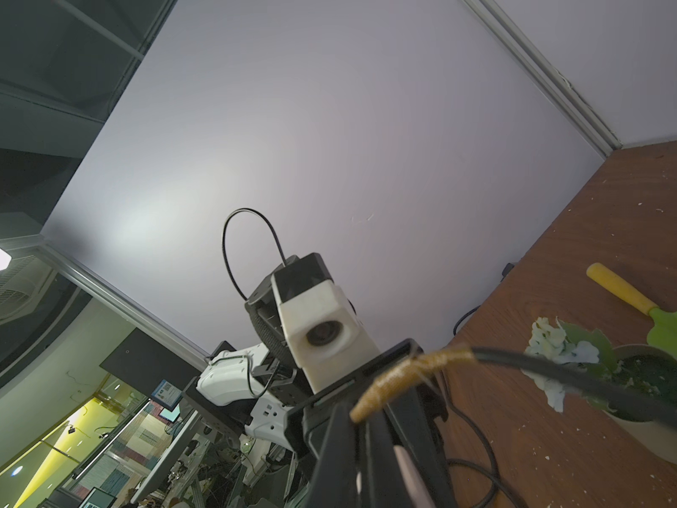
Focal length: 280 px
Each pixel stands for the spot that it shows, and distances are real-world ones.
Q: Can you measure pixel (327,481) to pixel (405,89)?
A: 713mm.
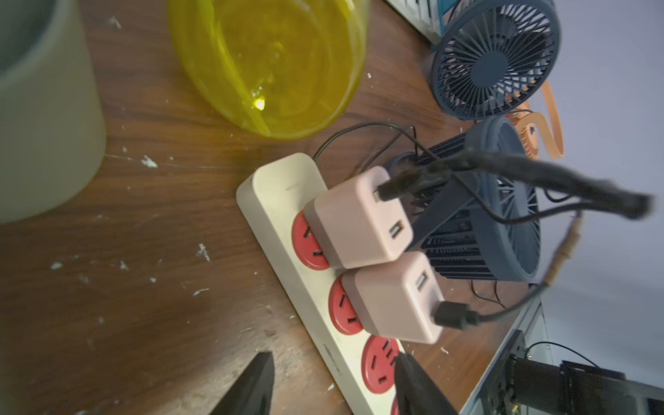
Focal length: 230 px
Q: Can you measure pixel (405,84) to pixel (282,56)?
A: 238mm.
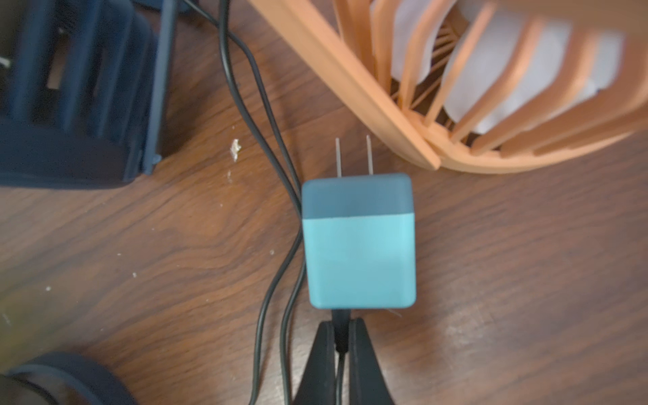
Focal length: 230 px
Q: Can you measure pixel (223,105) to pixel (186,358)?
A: 136mm.
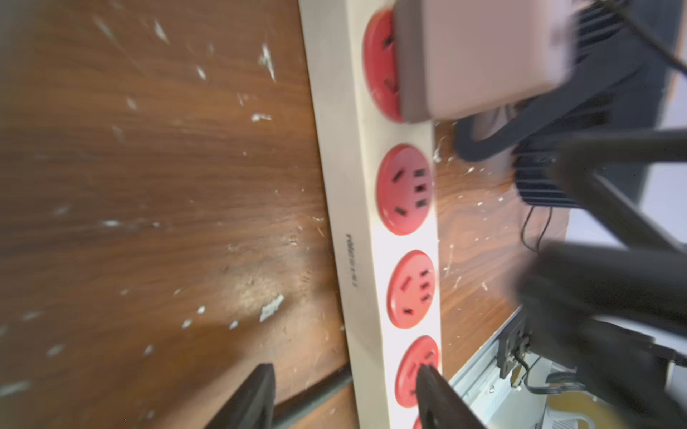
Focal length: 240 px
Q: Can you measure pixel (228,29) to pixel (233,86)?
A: 19mm.
